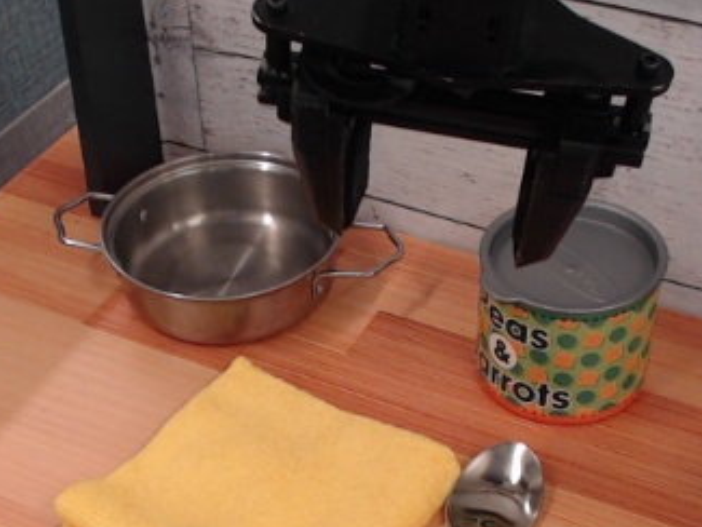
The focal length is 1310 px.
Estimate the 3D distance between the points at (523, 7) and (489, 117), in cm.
4.0
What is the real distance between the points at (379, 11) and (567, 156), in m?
0.06
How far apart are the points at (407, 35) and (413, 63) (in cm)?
0.8
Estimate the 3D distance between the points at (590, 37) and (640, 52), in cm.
1.3
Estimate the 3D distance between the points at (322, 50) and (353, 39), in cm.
1.5
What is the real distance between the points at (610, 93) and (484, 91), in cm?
3.6
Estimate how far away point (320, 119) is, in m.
0.33
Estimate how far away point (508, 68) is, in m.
0.31
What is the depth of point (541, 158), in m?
0.33
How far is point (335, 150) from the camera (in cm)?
34.1
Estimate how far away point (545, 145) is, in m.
0.33
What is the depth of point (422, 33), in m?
0.31
